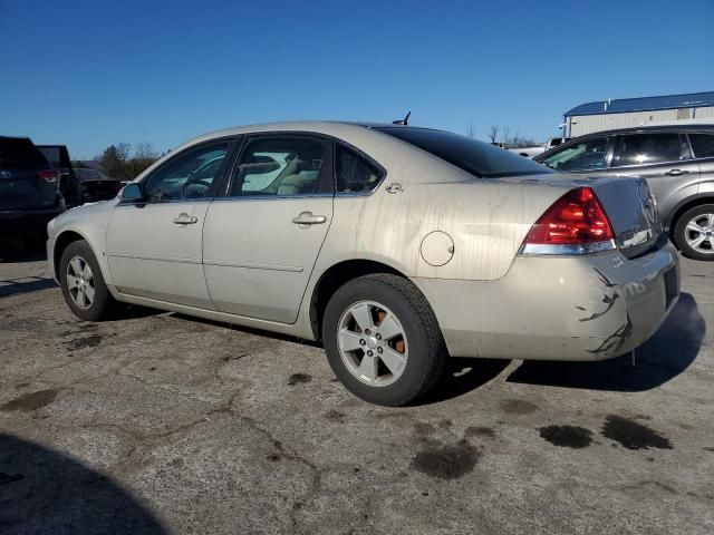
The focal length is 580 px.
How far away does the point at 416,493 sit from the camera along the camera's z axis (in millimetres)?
2256

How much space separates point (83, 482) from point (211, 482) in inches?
20.9

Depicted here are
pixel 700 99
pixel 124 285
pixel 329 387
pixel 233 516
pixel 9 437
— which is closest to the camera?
pixel 233 516

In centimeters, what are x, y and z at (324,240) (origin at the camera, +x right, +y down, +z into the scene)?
(-18, -15, 311)

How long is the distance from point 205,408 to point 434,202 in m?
1.61

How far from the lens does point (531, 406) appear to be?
3043 mm

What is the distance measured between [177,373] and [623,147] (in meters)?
6.26

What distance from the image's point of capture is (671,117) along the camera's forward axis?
2722 centimetres

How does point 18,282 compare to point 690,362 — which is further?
point 18,282

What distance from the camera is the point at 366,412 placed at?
2.99 metres

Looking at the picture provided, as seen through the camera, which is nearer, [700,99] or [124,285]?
[124,285]

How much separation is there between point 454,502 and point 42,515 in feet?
5.05

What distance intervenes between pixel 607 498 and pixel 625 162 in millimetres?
6089

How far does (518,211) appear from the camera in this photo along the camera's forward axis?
2572 mm

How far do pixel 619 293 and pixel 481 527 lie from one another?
1.17 metres

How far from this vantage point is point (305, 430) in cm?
280

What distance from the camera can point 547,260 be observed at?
2.50 meters

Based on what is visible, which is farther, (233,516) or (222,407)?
(222,407)

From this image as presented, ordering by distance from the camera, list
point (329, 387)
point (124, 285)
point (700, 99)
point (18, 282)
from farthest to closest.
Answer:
1. point (700, 99)
2. point (18, 282)
3. point (124, 285)
4. point (329, 387)

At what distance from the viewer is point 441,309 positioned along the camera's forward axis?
9.06ft

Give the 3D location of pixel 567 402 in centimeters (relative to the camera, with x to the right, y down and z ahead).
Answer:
(112, 72, 308)

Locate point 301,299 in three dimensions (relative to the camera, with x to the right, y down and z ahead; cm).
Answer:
(-31, 18, 328)

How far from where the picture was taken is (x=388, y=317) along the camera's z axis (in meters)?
2.92
